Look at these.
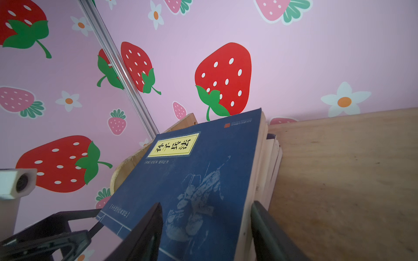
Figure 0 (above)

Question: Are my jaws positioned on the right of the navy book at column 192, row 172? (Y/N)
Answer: Y

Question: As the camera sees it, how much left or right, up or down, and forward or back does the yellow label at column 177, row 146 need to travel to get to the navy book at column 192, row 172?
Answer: 24 mm right, 17 mm down and 52 mm back

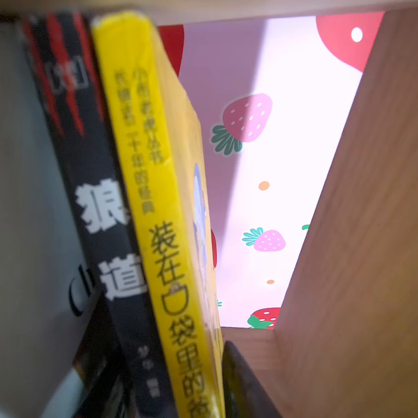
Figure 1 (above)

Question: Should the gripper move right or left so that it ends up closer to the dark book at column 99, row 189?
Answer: left

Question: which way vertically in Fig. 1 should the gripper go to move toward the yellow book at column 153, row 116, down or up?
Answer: up

